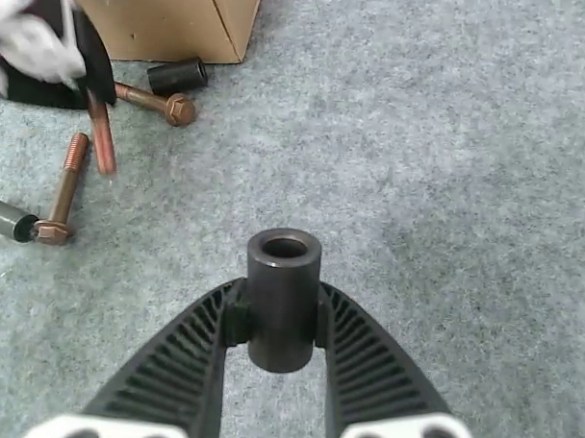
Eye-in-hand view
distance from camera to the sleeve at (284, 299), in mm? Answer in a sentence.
The estimated depth of the sleeve at (284, 299) from the camera is 110 mm.

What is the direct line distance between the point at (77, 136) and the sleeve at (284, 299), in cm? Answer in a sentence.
The Euclidean distance from the point at (77, 136) to the sleeve at (284, 299) measures 22.9 cm.

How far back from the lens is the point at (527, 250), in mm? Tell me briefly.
The point at (527, 250) is at a depth of 214 mm.

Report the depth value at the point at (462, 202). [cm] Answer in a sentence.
The camera sees the point at (462, 202) at a depth of 22.9 cm.

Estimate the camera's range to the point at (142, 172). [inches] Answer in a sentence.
Measured from the camera, the point at (142, 172) is 10.7 in away.

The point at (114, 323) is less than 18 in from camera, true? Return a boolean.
True

